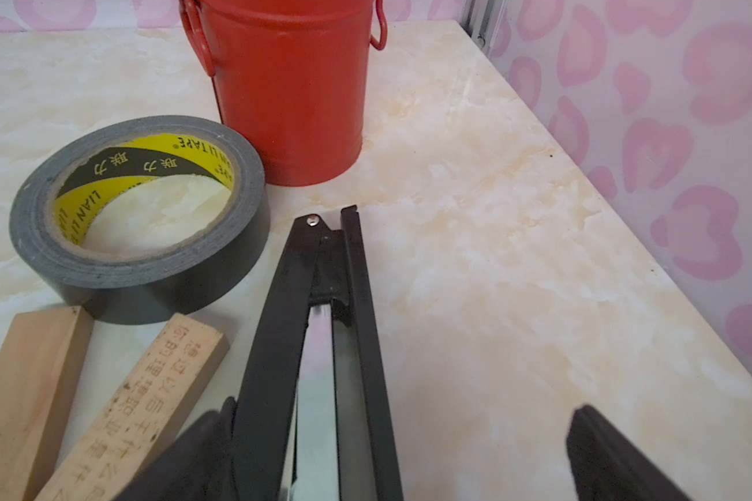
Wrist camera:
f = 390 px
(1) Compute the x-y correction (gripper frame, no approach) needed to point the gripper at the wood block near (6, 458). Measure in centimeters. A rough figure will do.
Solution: 14cm left, 5cm down
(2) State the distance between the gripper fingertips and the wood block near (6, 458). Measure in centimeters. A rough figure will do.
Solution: 14cm
